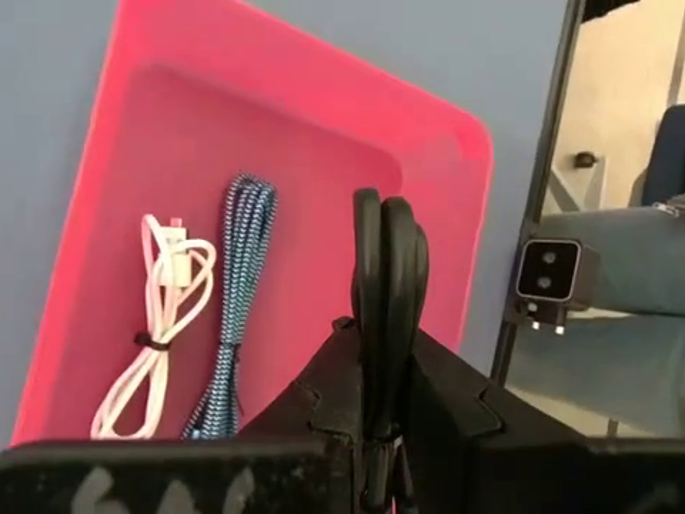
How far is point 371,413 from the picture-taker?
85mm

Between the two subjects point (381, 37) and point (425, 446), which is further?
point (381, 37)

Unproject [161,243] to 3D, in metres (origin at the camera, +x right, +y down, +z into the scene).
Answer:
(-0.074, -0.006, 0.188)

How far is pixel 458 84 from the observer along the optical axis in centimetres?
31.7

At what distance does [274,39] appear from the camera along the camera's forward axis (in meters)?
0.20

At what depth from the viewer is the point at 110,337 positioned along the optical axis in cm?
21.7

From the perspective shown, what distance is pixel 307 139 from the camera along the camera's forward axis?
0.26 meters

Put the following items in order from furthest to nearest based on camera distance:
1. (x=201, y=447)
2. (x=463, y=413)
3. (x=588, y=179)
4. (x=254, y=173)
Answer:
(x=588, y=179) > (x=254, y=173) > (x=463, y=413) > (x=201, y=447)

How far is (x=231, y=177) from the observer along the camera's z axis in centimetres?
24.3

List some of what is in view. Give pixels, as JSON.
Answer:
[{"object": "white cable", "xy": [164, 306]}, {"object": "teal cable", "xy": [236, 291]}]

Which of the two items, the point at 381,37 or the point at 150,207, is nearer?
the point at 150,207

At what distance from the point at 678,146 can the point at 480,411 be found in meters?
1.30

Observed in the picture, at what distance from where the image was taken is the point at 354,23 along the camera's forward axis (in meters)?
0.28

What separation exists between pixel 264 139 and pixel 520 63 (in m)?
0.21

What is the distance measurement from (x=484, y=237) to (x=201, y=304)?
0.21m

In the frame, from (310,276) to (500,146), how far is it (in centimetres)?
17.7

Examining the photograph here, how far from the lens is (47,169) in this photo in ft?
0.66

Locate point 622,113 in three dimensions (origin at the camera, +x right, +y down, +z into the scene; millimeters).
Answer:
(1078, -552, 1779)
